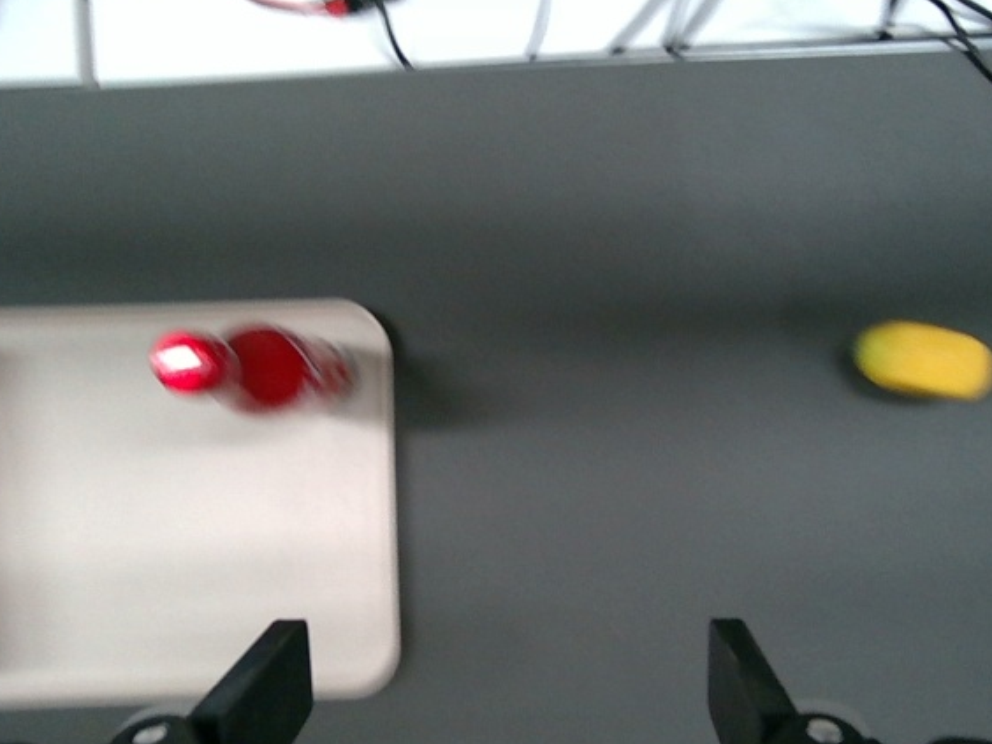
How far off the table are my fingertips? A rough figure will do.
About 0.32 m.
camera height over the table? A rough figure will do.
About 0.48 m.
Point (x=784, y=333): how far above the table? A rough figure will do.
About 0.00 m.
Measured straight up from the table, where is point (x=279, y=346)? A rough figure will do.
About 0.12 m.
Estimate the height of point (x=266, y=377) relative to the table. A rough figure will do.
About 0.13 m.
